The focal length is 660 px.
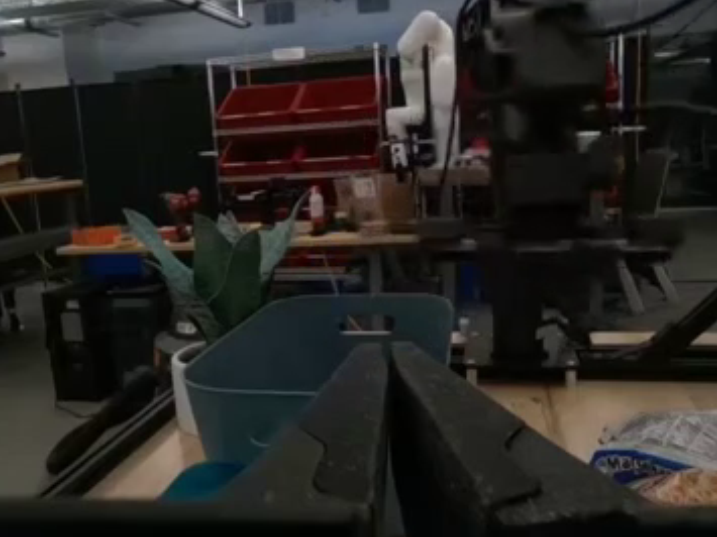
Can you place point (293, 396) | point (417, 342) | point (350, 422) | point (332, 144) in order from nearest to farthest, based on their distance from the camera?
1. point (350, 422)
2. point (293, 396)
3. point (417, 342)
4. point (332, 144)

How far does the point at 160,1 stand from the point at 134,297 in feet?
9.96

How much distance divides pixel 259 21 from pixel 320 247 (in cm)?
307.5

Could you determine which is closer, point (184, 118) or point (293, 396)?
point (293, 396)

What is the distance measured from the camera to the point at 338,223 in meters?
2.55

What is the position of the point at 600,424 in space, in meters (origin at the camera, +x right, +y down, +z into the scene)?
(0.210, 0.136, 0.573)

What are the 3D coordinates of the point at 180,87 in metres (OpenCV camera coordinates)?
(-1.017, -1.033, 3.694)

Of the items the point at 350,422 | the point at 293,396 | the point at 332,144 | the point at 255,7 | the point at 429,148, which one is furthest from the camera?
the point at 255,7

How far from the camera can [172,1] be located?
4.55m

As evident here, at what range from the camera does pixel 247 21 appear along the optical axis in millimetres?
4793

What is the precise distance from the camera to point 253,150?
3246 millimetres

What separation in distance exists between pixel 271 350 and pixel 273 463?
0.51 meters

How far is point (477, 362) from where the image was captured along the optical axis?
28.20 inches

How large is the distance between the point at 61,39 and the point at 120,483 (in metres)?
5.06

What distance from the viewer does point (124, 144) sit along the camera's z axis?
3.75 m

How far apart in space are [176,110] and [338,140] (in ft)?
3.72

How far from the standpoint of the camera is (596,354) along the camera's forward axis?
2.257ft

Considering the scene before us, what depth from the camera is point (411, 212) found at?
2.38 metres

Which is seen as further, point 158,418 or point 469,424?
point 158,418

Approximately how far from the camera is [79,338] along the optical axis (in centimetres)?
266.8

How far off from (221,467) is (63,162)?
12.682 feet

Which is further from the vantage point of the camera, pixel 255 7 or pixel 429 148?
pixel 255 7

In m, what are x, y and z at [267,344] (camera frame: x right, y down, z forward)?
(-0.079, 0.066, 0.567)
